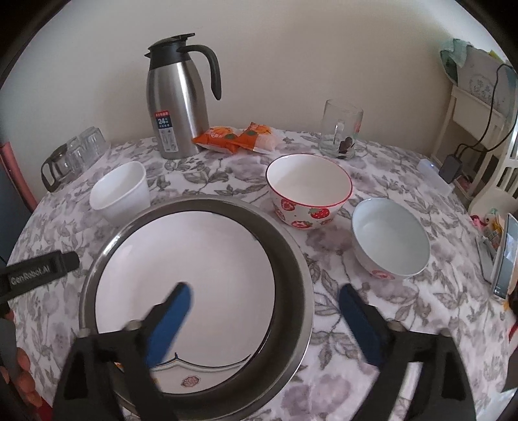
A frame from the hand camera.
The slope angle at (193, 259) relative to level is 19 deg.
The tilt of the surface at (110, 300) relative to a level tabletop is 46 deg.
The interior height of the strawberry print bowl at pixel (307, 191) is 5.4 centimeters.
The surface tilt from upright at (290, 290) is 78 deg.
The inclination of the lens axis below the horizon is 46 deg.
